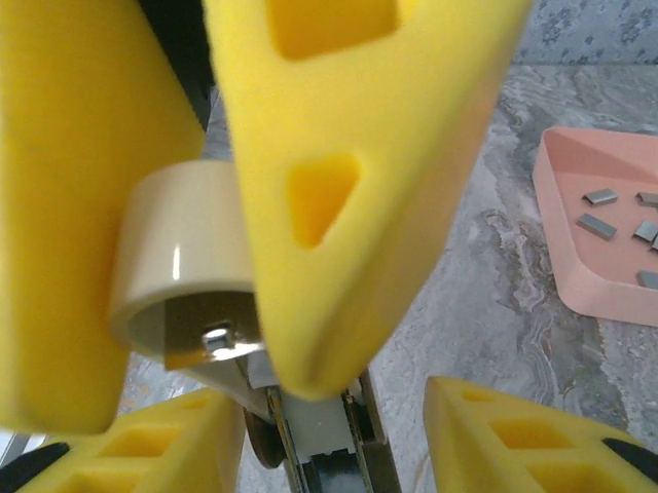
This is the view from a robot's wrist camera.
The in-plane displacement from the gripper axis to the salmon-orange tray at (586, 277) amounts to 15.9 cm to the right and 5.1 cm down.
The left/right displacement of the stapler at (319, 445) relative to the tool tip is 0.3 cm to the left.
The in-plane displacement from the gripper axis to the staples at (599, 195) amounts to 23.6 cm to the right and 3.6 cm down.
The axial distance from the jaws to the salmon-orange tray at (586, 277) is 14.6 cm.
